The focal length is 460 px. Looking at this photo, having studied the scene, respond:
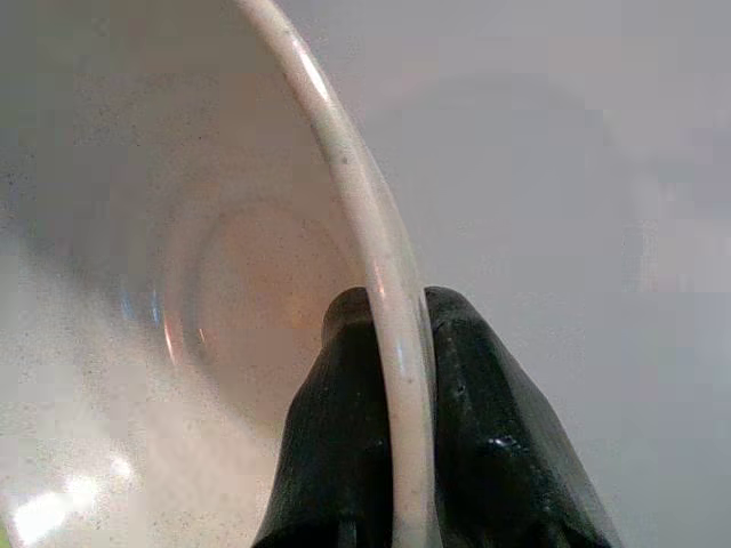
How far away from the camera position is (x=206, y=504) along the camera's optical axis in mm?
133

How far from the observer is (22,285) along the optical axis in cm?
13.7

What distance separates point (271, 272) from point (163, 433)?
63mm

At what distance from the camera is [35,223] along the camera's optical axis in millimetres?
132

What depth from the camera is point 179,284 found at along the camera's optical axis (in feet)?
0.451

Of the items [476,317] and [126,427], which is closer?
[476,317]

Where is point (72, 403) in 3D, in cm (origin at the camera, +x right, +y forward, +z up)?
(-9.1, 14.5, -4.1)

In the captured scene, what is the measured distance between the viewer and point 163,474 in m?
0.138

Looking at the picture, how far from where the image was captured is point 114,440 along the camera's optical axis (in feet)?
0.470

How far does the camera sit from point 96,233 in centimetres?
13.5

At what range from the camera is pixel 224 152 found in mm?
115

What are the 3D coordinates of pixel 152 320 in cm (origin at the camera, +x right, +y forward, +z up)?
(-6.5, 14.1, -1.5)

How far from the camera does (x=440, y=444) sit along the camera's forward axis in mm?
62

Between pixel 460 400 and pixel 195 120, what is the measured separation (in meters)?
0.091

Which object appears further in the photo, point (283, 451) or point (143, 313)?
point (143, 313)

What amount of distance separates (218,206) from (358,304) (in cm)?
6.3

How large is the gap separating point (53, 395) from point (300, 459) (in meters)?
0.124

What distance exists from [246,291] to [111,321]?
47mm

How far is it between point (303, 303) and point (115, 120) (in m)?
0.067

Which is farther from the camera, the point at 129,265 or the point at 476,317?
the point at 129,265

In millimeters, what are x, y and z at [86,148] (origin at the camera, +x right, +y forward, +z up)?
(-75, 124, 33)
